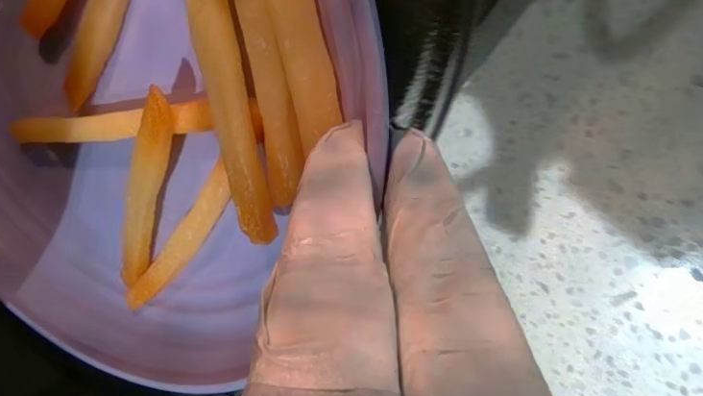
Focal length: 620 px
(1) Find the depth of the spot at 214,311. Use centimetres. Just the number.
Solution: 17.2
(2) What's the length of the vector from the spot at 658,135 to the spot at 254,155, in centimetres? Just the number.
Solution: 11.6
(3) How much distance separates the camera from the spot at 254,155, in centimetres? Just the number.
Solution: 13.6
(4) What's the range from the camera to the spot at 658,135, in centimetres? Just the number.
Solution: 17.8
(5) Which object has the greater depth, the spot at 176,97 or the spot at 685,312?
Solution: spot at 685,312
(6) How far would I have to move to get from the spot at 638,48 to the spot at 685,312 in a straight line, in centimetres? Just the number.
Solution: 8.1
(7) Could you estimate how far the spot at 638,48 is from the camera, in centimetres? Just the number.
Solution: 17.2
